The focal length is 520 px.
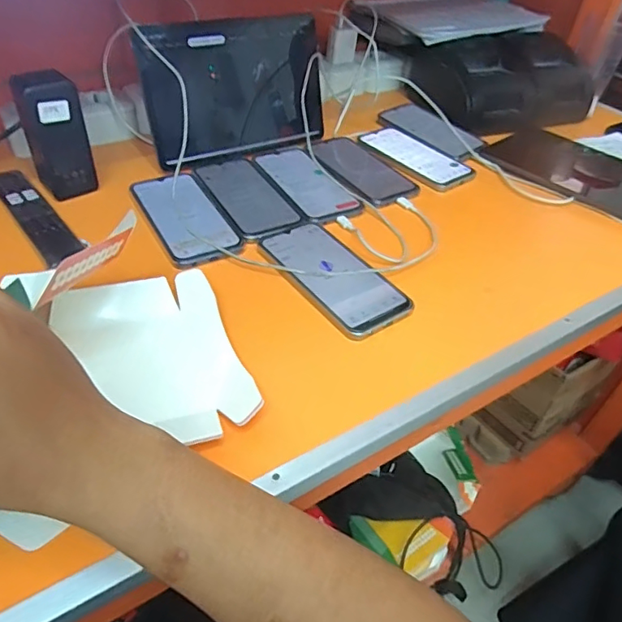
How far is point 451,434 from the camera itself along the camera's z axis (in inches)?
43.24

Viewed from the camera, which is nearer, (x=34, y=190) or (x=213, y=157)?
(x=34, y=190)

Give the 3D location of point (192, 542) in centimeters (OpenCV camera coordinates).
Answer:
(-5.3, 10.3, 23.1)

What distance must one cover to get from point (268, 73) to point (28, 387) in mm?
618

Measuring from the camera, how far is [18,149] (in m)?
0.689

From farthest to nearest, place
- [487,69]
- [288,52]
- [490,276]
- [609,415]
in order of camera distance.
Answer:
[609,415] > [487,69] > [288,52] > [490,276]

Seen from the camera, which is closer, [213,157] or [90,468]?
[90,468]

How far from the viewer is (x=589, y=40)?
2.907 feet

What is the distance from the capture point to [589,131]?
86.8 cm

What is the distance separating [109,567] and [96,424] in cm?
13.7

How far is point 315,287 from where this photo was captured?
1.667 ft

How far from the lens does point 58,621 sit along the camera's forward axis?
0.977 feet

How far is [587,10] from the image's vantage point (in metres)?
0.900

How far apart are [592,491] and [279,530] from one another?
1262 mm

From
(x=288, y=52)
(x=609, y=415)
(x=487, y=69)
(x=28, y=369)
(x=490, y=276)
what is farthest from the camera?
(x=609, y=415)

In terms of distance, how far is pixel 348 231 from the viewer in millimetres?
592

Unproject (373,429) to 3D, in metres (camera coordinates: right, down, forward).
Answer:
(0.049, 0.091, 0.401)

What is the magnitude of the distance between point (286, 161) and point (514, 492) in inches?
32.51

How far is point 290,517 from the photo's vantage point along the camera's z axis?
26.2 centimetres

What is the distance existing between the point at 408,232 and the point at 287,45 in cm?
32.9

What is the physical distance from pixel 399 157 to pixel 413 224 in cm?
16.8

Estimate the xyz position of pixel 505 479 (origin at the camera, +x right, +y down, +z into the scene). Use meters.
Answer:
(0.408, 0.353, 1.088)

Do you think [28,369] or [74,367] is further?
[74,367]
